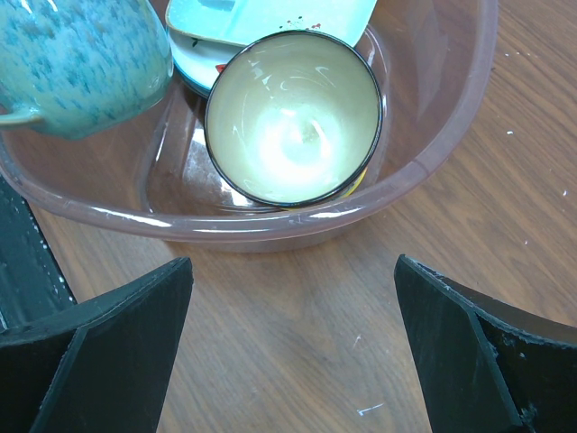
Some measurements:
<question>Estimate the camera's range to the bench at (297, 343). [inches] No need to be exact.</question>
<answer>I'd say 13 in.</answer>
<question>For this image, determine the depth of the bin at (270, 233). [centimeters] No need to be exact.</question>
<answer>The bin at (270, 233) sits about 20 cm away.</answer>
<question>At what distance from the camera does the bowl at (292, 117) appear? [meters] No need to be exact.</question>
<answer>0.30 m, roughly.</answer>
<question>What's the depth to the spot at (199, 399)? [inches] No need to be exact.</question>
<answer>About 12 in from the camera.</answer>
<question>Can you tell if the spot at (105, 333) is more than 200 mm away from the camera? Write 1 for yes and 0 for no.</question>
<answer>0</answer>
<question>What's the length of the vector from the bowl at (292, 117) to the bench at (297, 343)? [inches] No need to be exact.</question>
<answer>Around 8 in.</answer>
